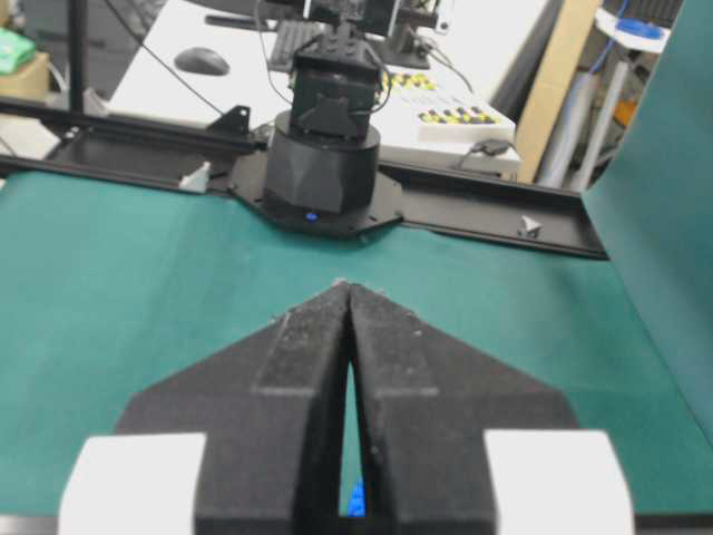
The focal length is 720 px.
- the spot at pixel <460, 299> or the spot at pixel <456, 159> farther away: spot at pixel <456, 159>
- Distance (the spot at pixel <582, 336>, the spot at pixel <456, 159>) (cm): 50.6
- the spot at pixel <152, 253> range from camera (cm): 68.6
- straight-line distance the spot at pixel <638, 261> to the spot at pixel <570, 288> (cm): 8.5
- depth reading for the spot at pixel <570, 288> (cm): 78.6
